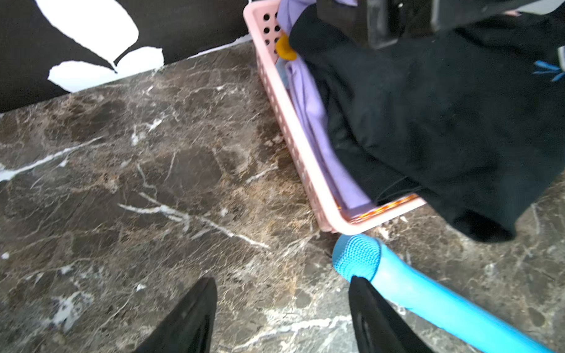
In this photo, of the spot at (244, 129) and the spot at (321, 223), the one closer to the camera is the spot at (321, 223).
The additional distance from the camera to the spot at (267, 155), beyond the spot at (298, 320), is 56 millimeters.
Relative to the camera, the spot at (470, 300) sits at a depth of 226 millimeters.
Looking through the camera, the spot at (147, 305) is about 203 millimeters away.
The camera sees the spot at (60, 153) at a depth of 245 millimeters.
